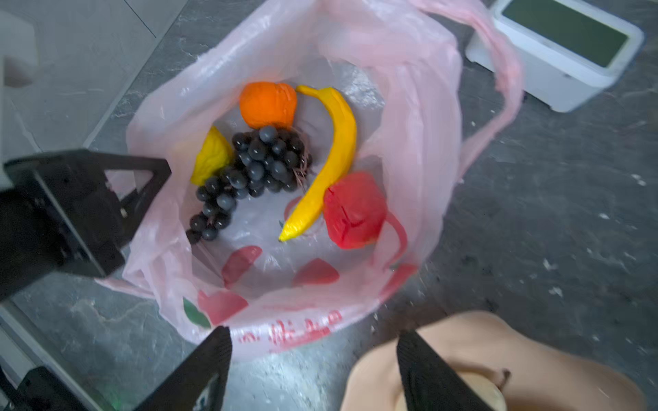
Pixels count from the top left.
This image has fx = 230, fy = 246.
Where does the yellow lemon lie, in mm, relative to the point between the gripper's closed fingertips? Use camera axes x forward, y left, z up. (167, 115, 102)
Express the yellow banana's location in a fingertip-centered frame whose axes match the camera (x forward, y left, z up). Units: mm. (167, -28, 110)
